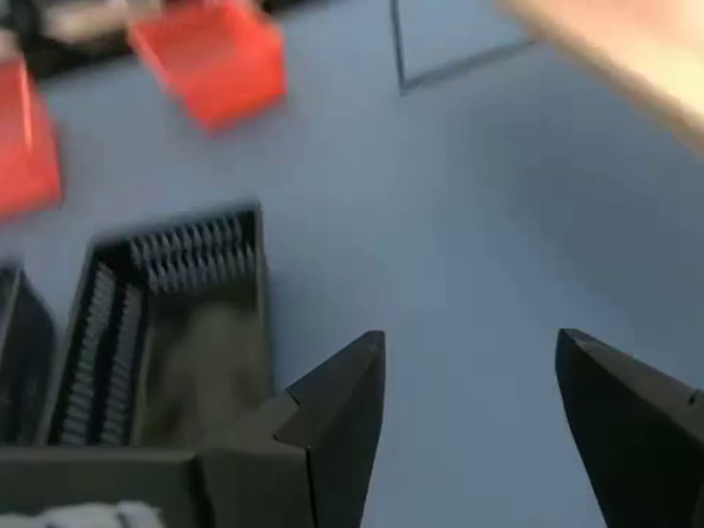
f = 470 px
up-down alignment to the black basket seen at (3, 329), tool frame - down: 3 inches
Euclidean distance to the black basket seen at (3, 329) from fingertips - 12 inches
